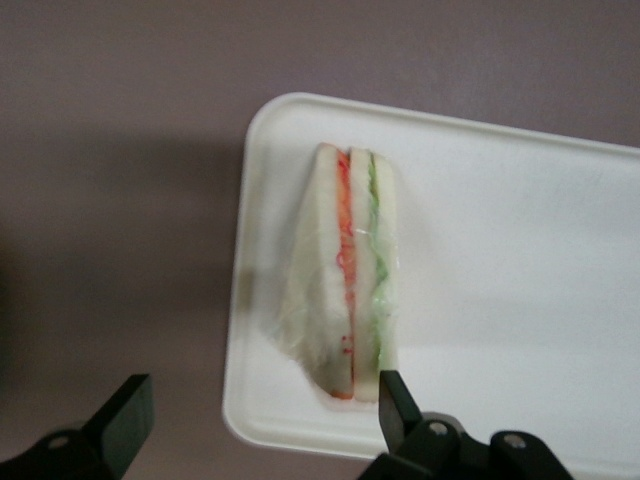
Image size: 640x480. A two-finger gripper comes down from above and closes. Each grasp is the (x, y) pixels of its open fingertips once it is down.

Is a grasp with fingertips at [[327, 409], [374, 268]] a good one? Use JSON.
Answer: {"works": false, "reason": "slips"}

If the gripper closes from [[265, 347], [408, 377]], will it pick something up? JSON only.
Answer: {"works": true}

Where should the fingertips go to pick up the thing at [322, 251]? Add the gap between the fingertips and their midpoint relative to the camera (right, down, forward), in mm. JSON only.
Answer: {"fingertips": [[266, 337], [431, 348]], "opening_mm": 89, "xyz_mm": [14, 53, 210]}

